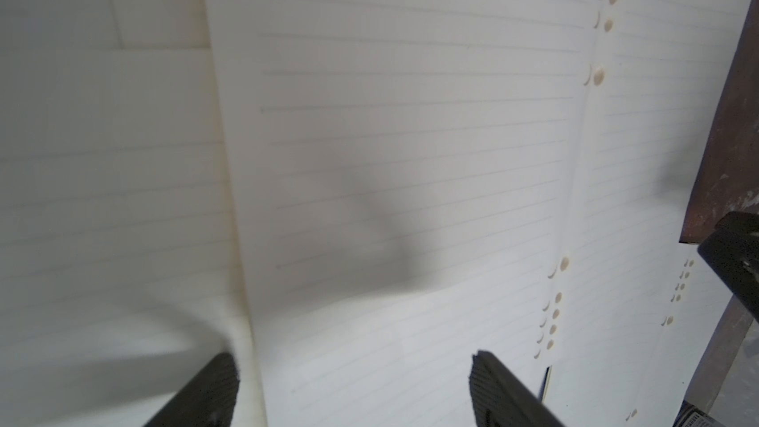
[request] In this wrist-cam shot, is the notebook at x=469, y=91 on the left or the right side of the fingers?
[reply] right
[request] If the gripper moves 3 centimetres in the direction it points, is it still short of the notebook at x=469, y=91, or not?
[reply] yes
[request] In the wrist camera image, does the gripper need to move up or down to point straight at the notebook at x=469, y=91?
[reply] up
